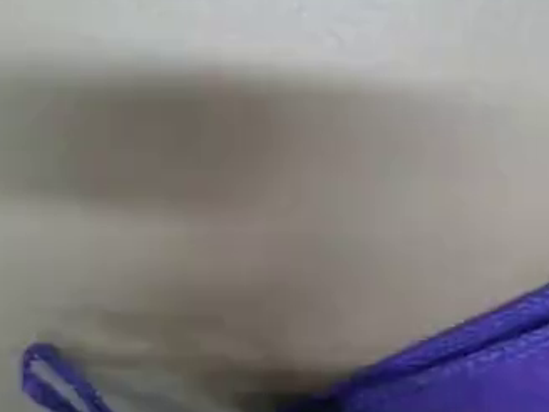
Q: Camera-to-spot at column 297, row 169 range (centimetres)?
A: approx. 17.0 cm
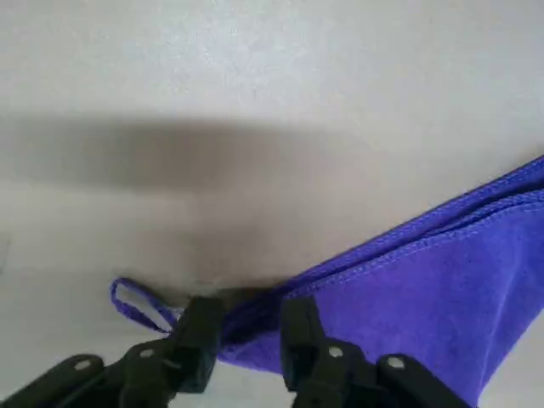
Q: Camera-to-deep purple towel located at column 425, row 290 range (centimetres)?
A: approx. 18.4 cm
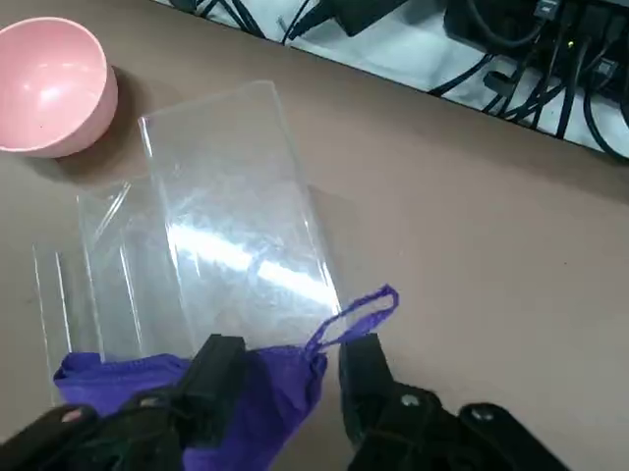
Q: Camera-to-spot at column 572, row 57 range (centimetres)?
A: approx. 32.7 cm
